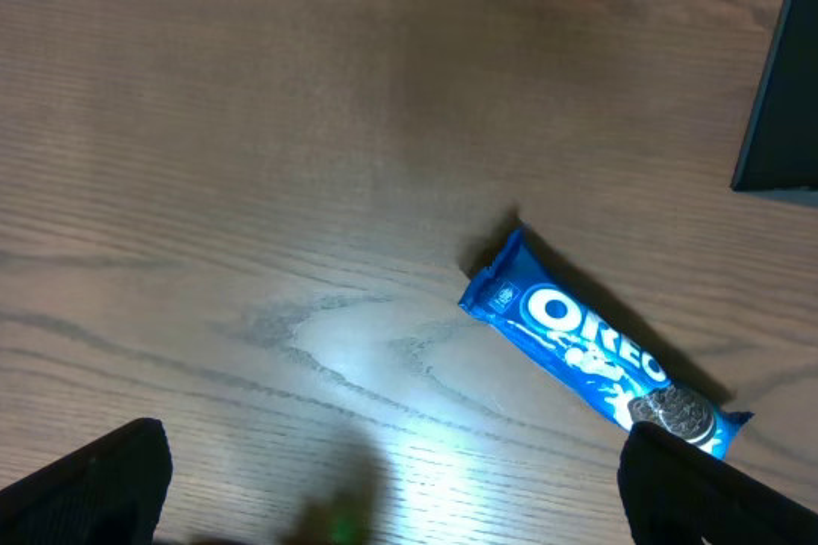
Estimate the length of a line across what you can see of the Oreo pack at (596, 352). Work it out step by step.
Actual span ≈ 16.4 cm
Endpoints: (488, 266), (724, 455)
Span in the image = sqrt((724 - 488)^2 + (455 - 266)^2) = 302 px
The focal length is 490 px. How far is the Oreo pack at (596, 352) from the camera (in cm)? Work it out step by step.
Depth = focal length * actual span / span in the image = 490 * 16.4 / 302 = 26.6 cm
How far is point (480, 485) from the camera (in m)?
0.322
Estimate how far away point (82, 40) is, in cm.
29.9
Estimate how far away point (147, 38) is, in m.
0.297
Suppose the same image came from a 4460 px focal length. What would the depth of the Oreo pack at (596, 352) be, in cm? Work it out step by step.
Depth = focal length * actual span / span in the image = 4460 * 16.4 / 302 = 242.2 cm
